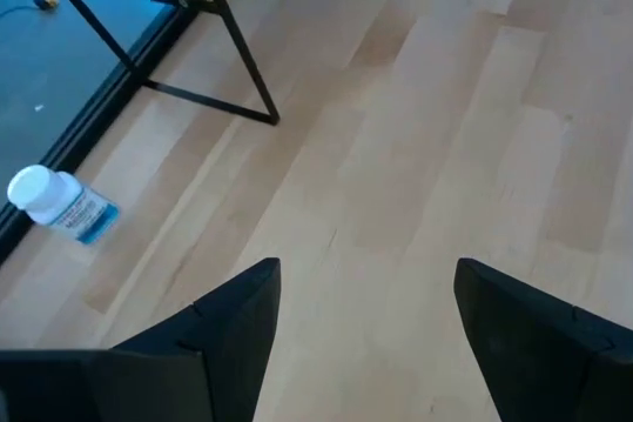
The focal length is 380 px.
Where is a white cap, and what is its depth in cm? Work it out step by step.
Location: (38, 186)
Endpoints: (17, 207), (52, 172)
Size in the image = √((52 - 17)² + (207 - 172)²) = 49 px
Real size ≈ 4.0 cm
Depth = focal length · real size / size in the image = 380 · 4.0 / 49 = 31.0 cm
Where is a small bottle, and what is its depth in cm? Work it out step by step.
Location: (59, 201)
Endpoints: (46, 225), (76, 180)
Size in the image = √((76 - 46)² + (225 - 180)²) = 54 px
Real size ≈ 4.8 cm
Depth = focal length · real size / size in the image = 380 · 4.8 / 54 = 33.8 cm
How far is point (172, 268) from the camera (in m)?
0.36
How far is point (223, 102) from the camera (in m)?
0.44
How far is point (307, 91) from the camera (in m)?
0.43
